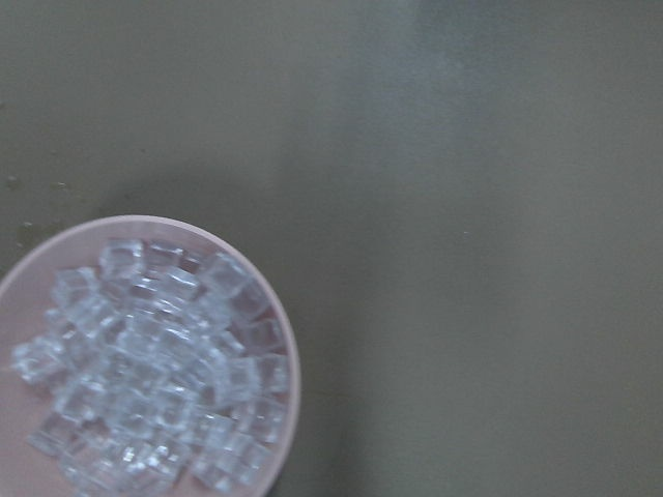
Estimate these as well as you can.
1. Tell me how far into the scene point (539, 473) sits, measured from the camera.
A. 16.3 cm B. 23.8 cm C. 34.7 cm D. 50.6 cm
C.
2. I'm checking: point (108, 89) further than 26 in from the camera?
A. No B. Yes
A.
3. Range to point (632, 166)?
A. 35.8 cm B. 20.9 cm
A.
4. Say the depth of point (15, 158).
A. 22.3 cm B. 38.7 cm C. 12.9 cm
B.
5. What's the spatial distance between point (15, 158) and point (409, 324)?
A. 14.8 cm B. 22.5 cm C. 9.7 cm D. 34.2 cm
D.
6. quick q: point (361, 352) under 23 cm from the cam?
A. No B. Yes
A.
